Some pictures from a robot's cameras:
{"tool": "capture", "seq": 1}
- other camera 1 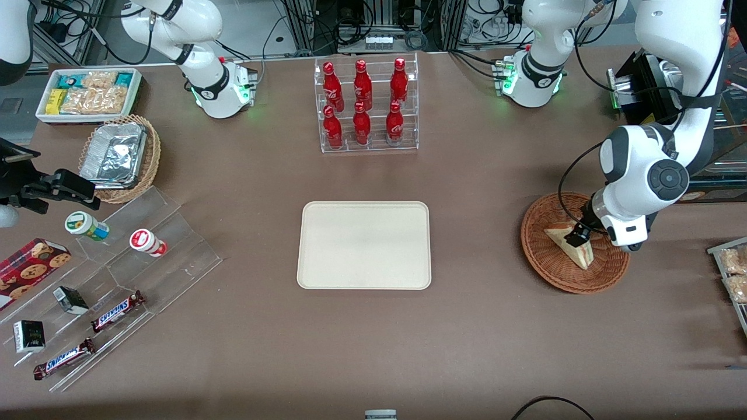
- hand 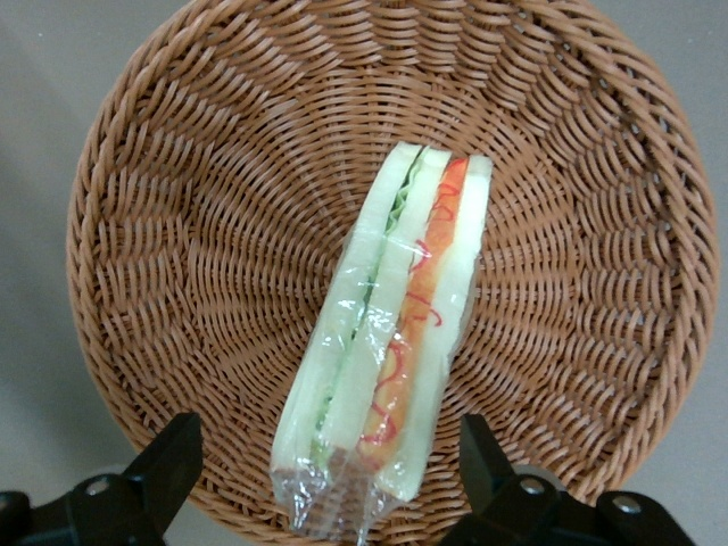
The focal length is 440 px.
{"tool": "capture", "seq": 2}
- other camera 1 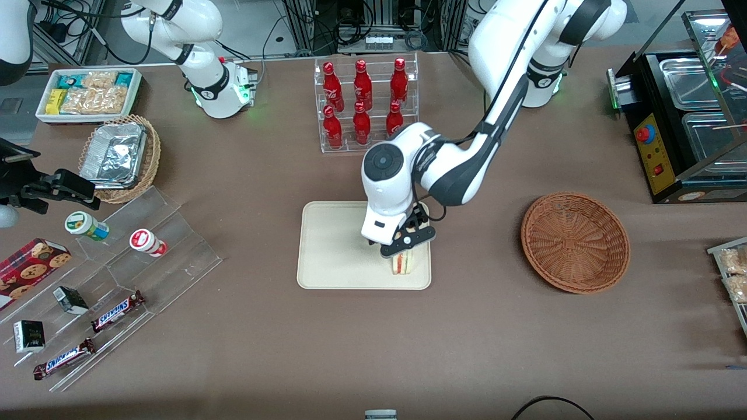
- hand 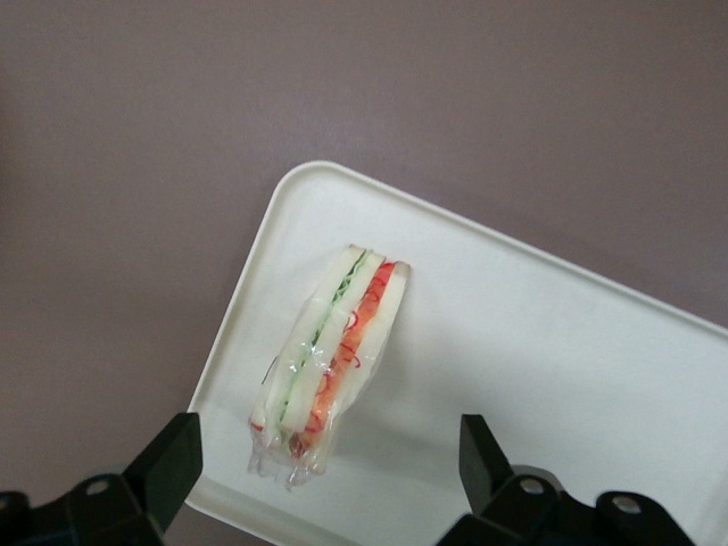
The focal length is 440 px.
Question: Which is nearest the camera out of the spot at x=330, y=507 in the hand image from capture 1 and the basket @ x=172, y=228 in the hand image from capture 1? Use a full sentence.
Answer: Measured from the camera, the closer of the spot at x=330, y=507 in the hand image from capture 1 and the basket @ x=172, y=228 in the hand image from capture 1 is the spot at x=330, y=507 in the hand image from capture 1.

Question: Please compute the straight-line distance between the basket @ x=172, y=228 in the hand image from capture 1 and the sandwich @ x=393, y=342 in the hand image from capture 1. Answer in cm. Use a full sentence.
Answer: The actual distance between the basket @ x=172, y=228 in the hand image from capture 1 and the sandwich @ x=393, y=342 in the hand image from capture 1 is close to 15.5 centimetres.

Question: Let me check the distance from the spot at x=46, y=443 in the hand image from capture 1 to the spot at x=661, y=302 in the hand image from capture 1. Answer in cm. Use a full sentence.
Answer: The actual distance between the spot at x=46, y=443 in the hand image from capture 1 and the spot at x=661, y=302 in the hand image from capture 1 is close to 38.0 centimetres.

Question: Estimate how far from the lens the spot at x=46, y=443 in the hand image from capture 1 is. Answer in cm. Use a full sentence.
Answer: The depth of the spot at x=46, y=443 in the hand image from capture 1 is 30.1 centimetres.

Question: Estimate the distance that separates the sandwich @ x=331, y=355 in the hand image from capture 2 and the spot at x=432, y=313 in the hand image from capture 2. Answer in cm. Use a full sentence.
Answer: Measured point to point, the sandwich @ x=331, y=355 in the hand image from capture 2 and the spot at x=432, y=313 in the hand image from capture 2 are 8.3 centimetres apart.

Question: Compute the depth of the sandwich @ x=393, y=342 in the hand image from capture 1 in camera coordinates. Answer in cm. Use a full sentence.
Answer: Relative to the camera, the sandwich @ x=393, y=342 in the hand image from capture 1 sits at a depth of 15.3 centimetres.

